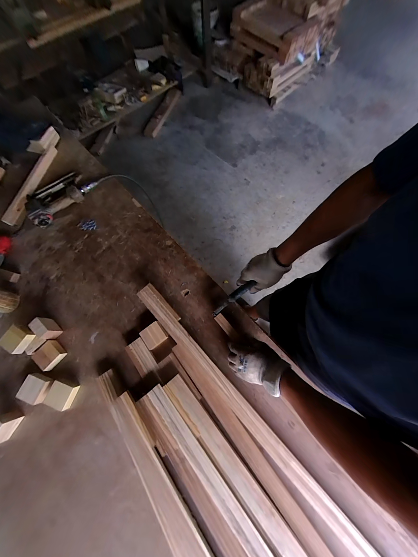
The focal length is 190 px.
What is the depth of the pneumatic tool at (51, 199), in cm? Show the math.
Edge pixels: (25, 207), (81, 176)
Physical size across the view ≈ 23.8 cm
Apparent size = sqrt((81 - 25)^2 + (207 - 176)^2) = 64 px
Depth = focal length * physical size / apparent size = 190 * 23.8 / 64 = 70.7 cm
